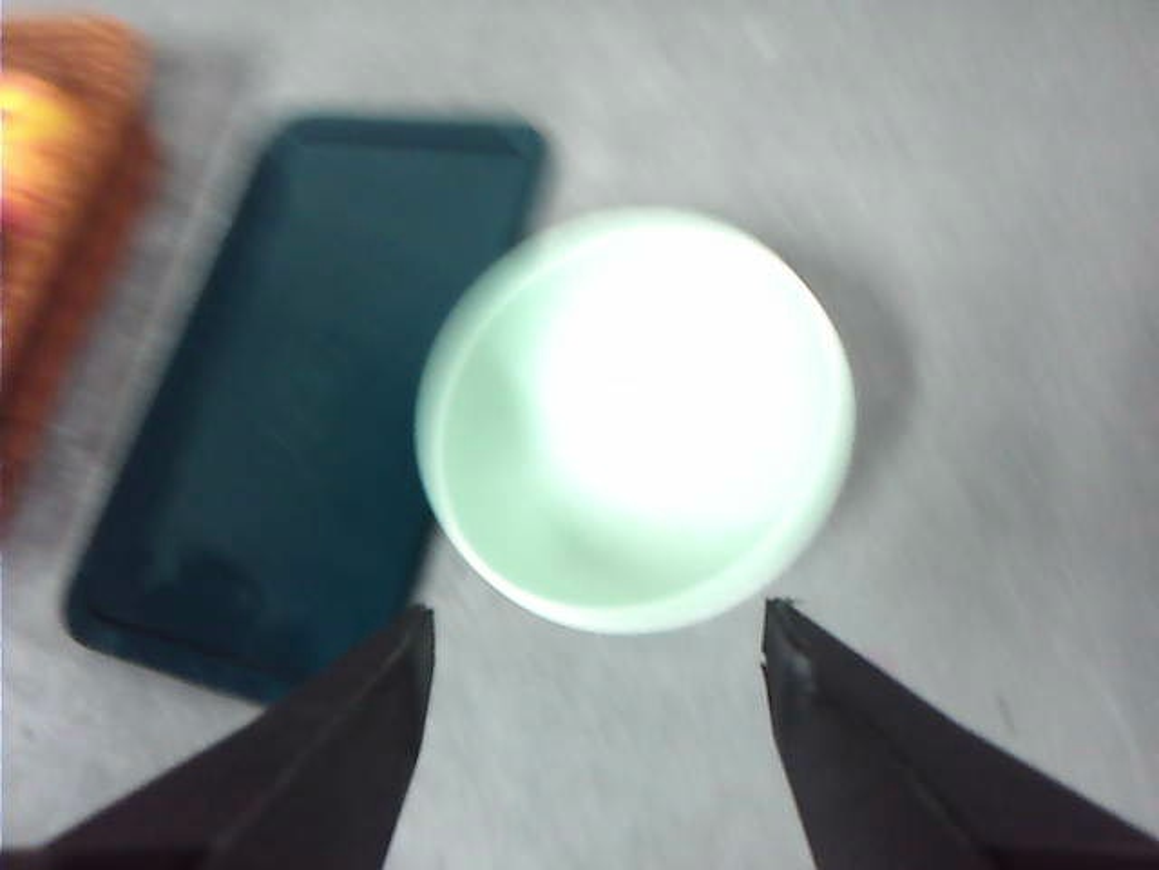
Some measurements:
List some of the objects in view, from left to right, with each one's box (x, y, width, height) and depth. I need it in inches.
brown wicker basket: [0, 16, 156, 501], 15.1 in
dark green tray: [67, 118, 476, 582], 13.5 in
light green bowl: [417, 208, 438, 425], 12.3 in

